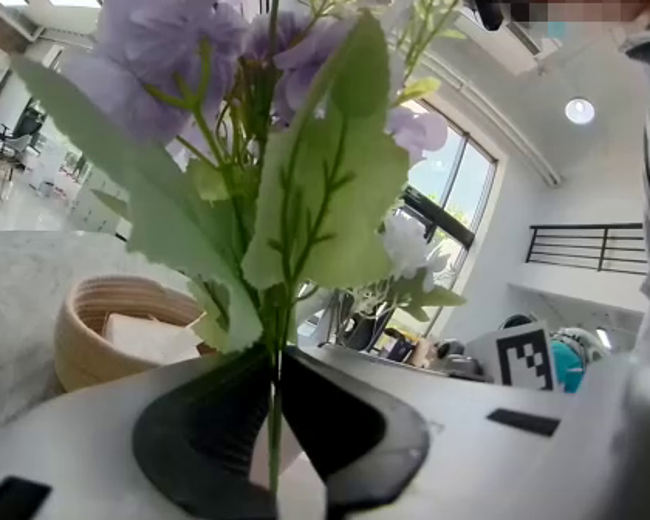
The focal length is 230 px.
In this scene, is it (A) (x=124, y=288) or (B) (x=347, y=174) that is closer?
(B) (x=347, y=174)

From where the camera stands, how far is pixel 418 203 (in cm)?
393.5

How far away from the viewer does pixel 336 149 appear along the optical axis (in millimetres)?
91

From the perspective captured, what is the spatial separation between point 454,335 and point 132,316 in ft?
15.860

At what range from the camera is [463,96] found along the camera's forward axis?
359.1 centimetres

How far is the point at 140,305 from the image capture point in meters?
0.233

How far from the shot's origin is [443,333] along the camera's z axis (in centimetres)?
404.1

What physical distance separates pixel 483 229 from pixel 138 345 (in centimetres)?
513.9

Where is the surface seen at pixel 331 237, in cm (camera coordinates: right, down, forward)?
(0.3, -1.0, 10.4)

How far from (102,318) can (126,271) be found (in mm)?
268

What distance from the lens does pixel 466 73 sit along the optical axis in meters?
3.232

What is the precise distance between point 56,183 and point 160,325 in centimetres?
452.3

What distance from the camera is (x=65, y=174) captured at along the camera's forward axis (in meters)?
2.140

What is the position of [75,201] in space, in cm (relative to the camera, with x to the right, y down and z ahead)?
(-340.5, -72.4, 201.8)

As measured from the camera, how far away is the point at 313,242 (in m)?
0.103

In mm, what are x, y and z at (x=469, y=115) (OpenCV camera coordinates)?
(2813, -2540, 3694)

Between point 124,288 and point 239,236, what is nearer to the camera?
point 239,236

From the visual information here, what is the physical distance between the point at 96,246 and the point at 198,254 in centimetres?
55.6

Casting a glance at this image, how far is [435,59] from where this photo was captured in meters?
3.026

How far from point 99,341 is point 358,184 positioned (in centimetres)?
20.2
